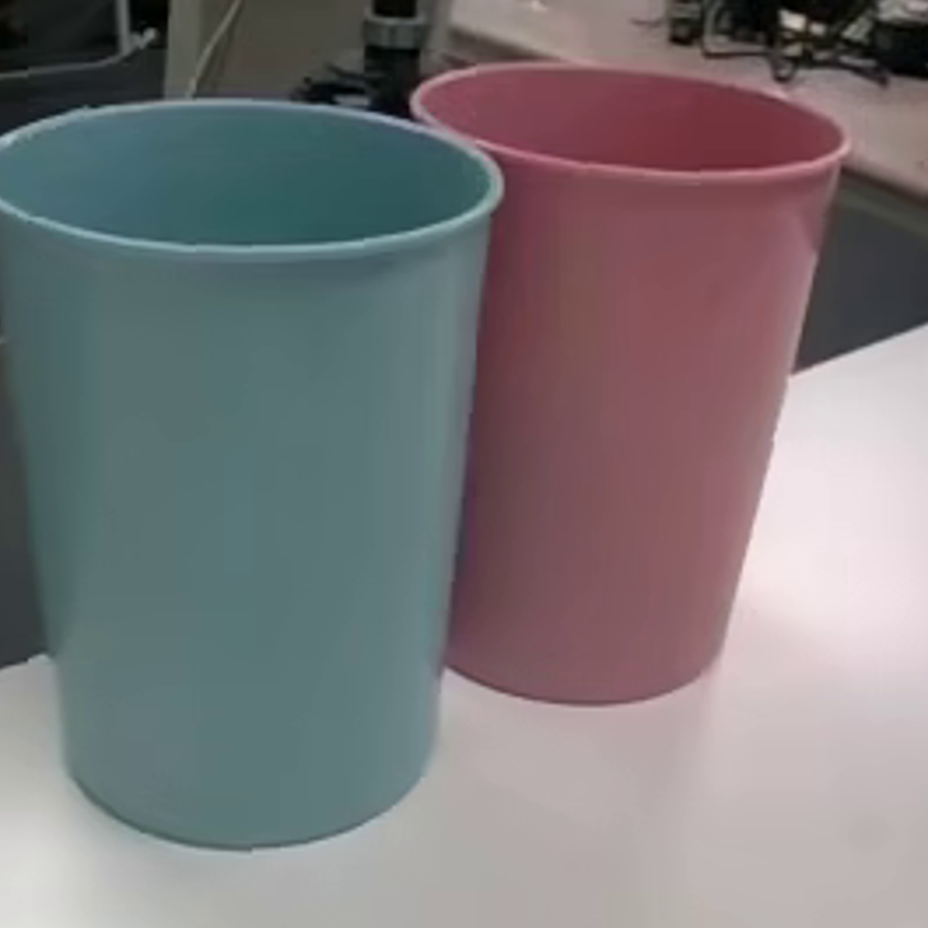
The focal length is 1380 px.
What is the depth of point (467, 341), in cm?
43.6
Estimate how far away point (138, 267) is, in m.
0.369
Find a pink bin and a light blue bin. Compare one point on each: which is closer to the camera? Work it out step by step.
Pink bin: at (646, 295), depth ≈ 47.1 cm
Light blue bin: at (243, 404), depth ≈ 39.2 cm
Comparison: 39.2 < 47.1
Closer: light blue bin
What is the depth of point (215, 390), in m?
0.388
